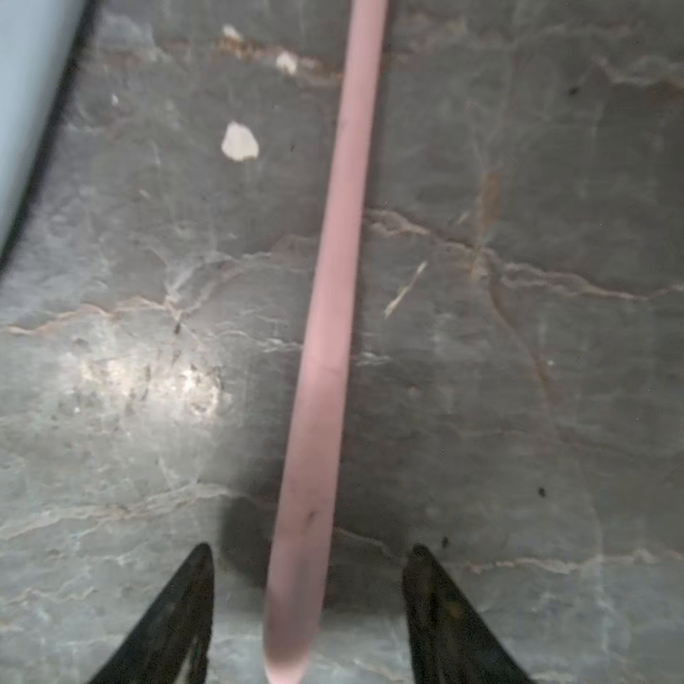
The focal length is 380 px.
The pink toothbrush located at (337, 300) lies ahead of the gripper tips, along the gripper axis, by 1.5 cm.
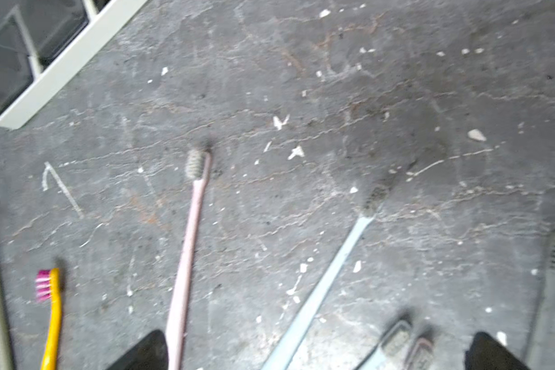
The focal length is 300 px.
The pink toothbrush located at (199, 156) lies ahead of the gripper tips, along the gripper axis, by 13.7 cm.
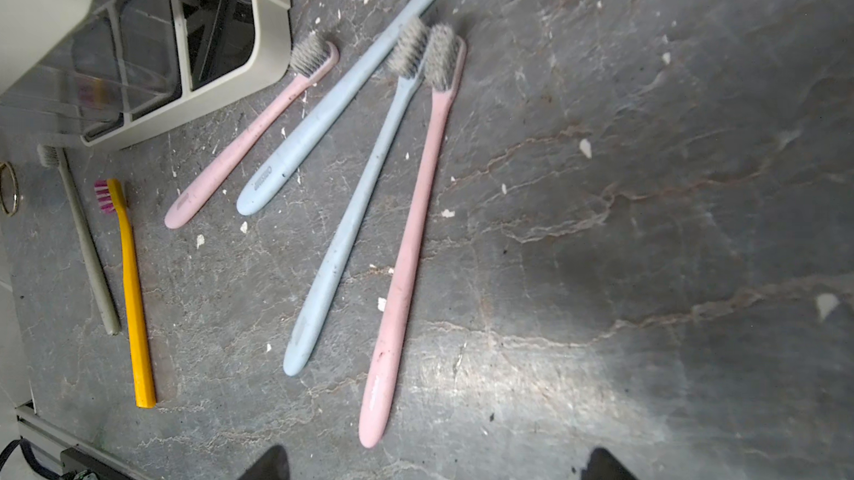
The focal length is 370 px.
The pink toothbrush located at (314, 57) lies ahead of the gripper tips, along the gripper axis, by 13.1 cm.
